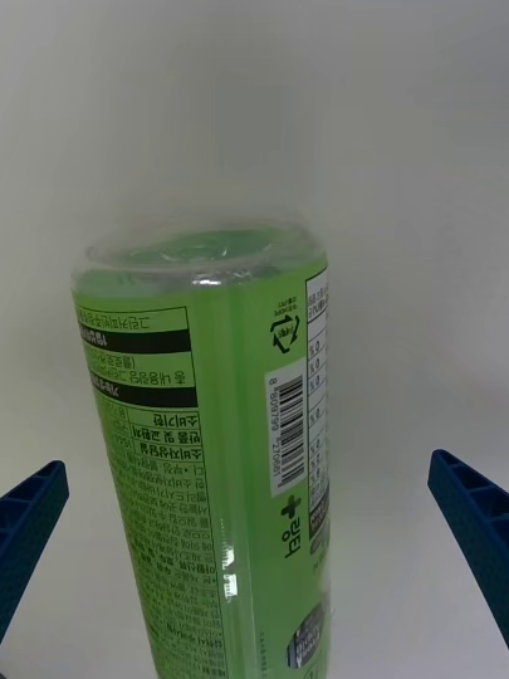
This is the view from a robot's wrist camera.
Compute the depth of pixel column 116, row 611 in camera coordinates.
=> That's 0.251m.
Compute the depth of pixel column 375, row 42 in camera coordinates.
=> That's 0.119m.
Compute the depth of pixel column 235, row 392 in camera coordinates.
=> That's 0.104m.
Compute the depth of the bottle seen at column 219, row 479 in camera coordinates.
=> That's 0.112m.
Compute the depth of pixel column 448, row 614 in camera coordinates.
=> That's 0.184m.
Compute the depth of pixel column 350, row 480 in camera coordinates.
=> That's 0.173m.
